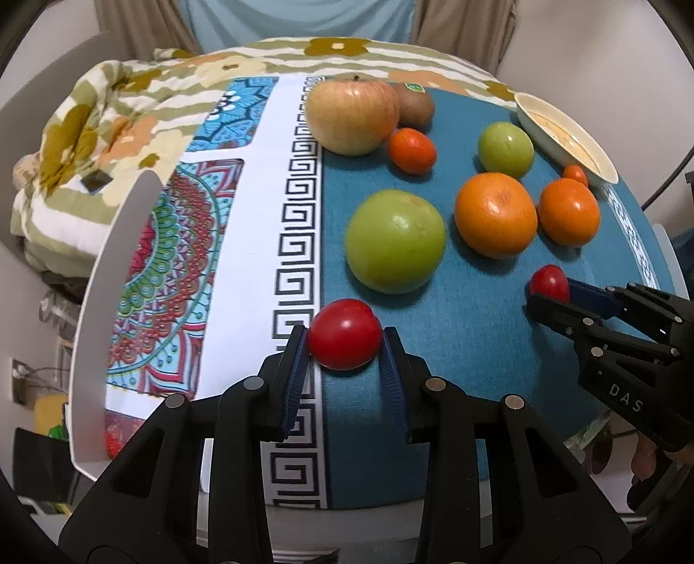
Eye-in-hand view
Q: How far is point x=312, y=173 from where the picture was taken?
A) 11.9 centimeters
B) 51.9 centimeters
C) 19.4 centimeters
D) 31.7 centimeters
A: C
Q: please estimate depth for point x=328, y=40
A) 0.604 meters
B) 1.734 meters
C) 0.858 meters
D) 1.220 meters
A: C
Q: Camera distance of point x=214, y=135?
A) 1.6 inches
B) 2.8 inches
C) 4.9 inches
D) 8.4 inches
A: D
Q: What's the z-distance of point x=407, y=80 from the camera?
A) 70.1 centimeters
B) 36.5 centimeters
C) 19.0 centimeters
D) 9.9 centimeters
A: A
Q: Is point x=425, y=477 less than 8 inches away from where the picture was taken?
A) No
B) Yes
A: B
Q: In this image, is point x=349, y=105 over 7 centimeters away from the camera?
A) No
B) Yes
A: B
